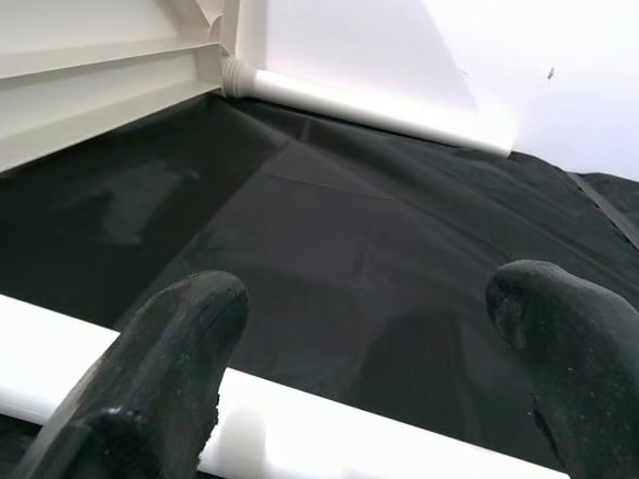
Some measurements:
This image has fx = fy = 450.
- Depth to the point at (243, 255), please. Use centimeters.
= 24.7
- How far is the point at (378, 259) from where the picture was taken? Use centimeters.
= 26.7
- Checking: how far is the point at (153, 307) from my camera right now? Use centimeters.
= 7.6
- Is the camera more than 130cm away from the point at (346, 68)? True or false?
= False.
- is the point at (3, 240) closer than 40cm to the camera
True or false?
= True.
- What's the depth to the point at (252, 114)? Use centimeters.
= 48.9
